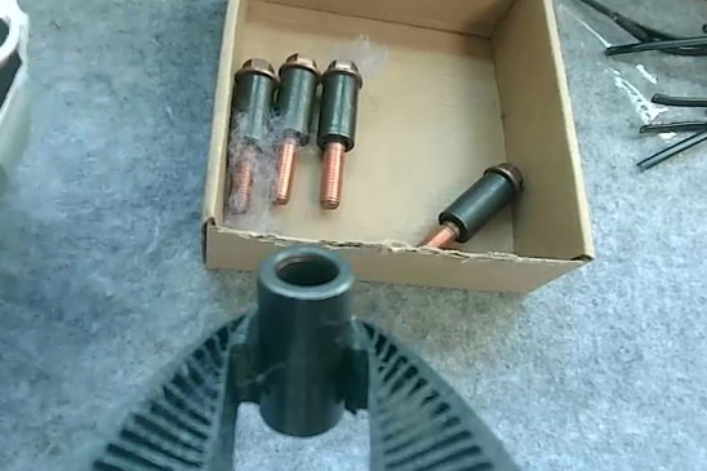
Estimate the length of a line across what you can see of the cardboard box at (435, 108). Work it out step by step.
Real span ≈ 15.3 cm
Edge pixels: (217, 91), (572, 120)
Span in the image = √((572 - 217)² + (120 - 91)²) = 356 px
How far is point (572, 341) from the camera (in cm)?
27.1
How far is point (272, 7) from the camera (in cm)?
30.9
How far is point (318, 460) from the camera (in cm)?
22.7
